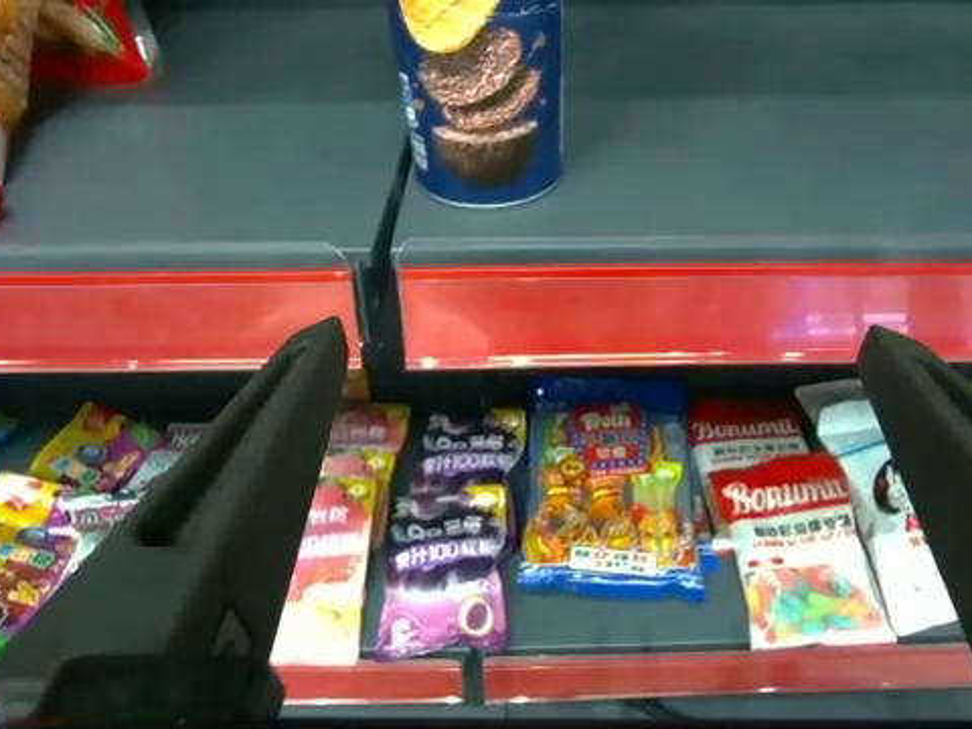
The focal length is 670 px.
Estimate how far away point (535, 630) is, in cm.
56.2
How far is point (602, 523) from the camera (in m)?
0.60
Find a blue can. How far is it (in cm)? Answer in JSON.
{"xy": [480, 47], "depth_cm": 23.1}
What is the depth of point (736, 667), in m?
0.56
